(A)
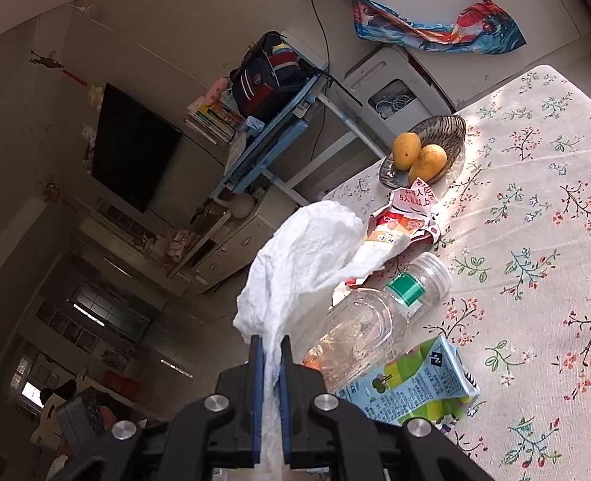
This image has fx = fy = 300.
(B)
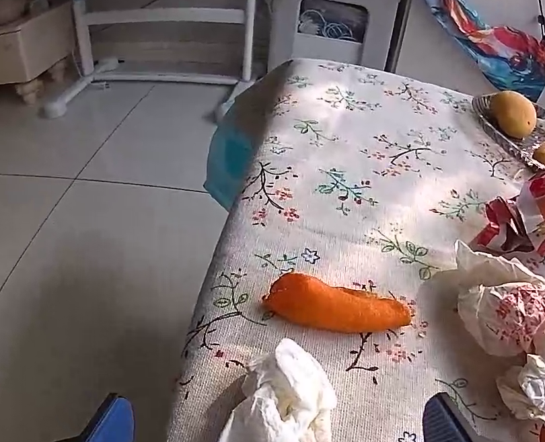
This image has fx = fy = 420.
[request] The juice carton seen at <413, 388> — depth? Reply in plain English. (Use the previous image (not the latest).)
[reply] The depth of the juice carton seen at <413, 388> is 6.1 inches.
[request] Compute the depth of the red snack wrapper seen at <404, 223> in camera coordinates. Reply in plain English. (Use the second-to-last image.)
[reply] The image puts the red snack wrapper seen at <404, 223> at a depth of 12.0 inches.
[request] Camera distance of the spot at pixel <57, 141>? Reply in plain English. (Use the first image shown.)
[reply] The depth of the spot at pixel <57, 141> is 81.9 inches.
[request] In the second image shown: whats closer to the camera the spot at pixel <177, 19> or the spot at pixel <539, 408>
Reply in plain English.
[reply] Out of the spot at pixel <177, 19> and the spot at pixel <539, 408>, closest to the camera is the spot at pixel <539, 408>.
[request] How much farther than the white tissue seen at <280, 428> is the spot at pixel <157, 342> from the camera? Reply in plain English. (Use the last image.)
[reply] From the camera, the spot at pixel <157, 342> is more distant than the white tissue seen at <280, 428> by 20.7 inches.
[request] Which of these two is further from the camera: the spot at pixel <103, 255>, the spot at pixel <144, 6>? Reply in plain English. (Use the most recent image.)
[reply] In terms of distance to the camera, between the spot at pixel <103, 255> and the spot at pixel <144, 6> the larger belongs to the spot at pixel <144, 6>.
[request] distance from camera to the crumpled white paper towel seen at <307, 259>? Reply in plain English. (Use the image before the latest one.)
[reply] From the lens, the crumpled white paper towel seen at <307, 259> is about 5.4 inches away.
